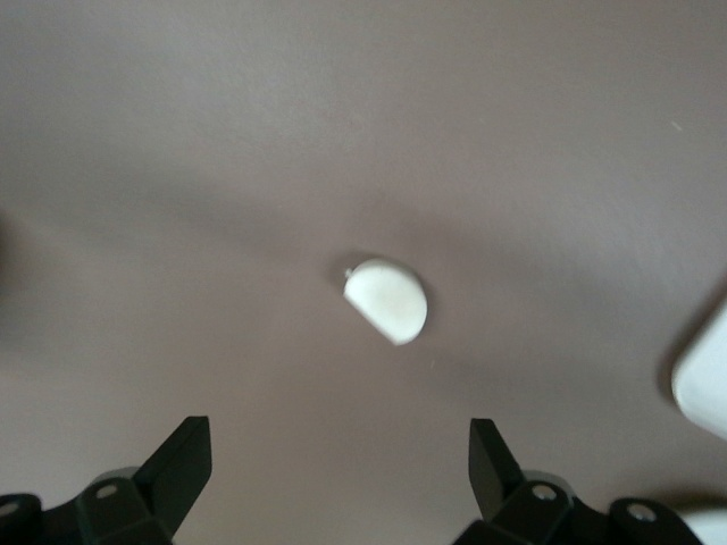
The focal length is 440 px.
What depth would a depth sensor at the camera report for point column 678, row 278?
[A] 187 mm
[B] 329 mm
[C] 580 mm
B
What depth would a depth sensor at the camera report for point column 495, row 162?
[A] 314 mm
[B] 145 mm
A
What depth would a depth sensor at the camera report for point column 690, row 327?
[A] 656 mm
[B] 338 mm
B
What depth would a depth sensor at the camera report for point column 565, row 371?
[A] 977 mm
[B] 696 mm
[C] 353 mm
[D] 496 mm
C
What depth would a depth sensor at the camera report for point column 178, row 89?
[A] 312 mm
[B] 587 mm
A
What depth would a depth sensor at the camera report for point column 113, row 478?
[A] 187 mm
[B] 112 mm
[C] 515 mm
[D] 310 mm
B
